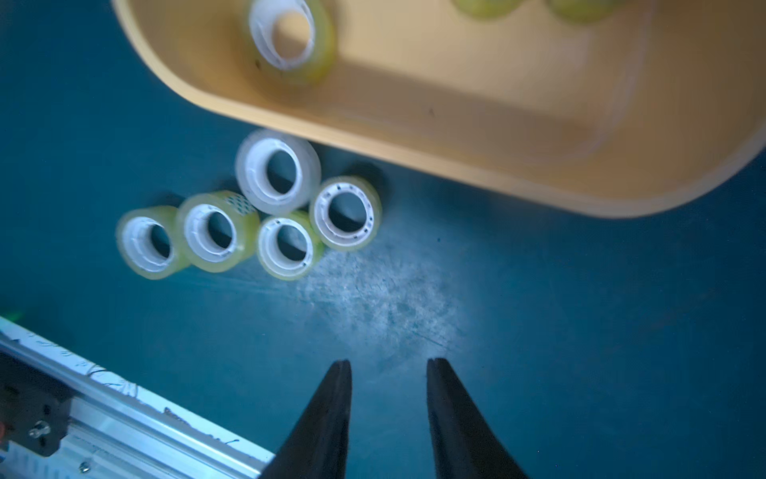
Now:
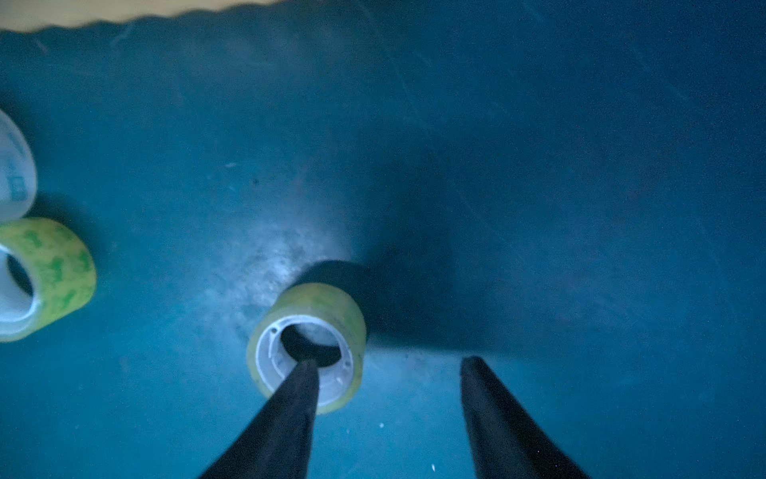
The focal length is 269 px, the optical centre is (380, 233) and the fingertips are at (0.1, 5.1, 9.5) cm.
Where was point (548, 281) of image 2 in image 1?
[579, 359]
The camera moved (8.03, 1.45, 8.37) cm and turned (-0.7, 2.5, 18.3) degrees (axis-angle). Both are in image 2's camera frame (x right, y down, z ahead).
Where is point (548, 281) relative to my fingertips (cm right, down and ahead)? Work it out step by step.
Same point in image 1: (579, 359)
Lens distortion: small
Without the rotation = (579, 359) rotated by (0.7, -2.5, -18.3) degrees = (588, 287)
Parallax in x = 588 - 548 = 40 px
Pixels from centre = 588 - 380 = 208 px
Depth = (focal length * move right - pixels from centre * move ahead) / parallax = (269 * 8.03 - 208 * 8.37) / 40 = (2160.07 - 1740.96) / 40 = 419.11 / 40 = 10.5 cm
Right of the camera = (x - centre x) * depth / focal length = (548 - 380) * 10.5 / 269 = 6.6 cm
Down from the camera = (y - centre y) * depth / focal length = (281 - 233) * 10.5 / 269 = 1.9 cm
From the fingertips = (right, down, depth) - fingertips = (6.6, 1.9, 10.5) - (0.1, 5.1, 9.5) = (6.5, -3.2, 1.0) cm
Between the fingers? no
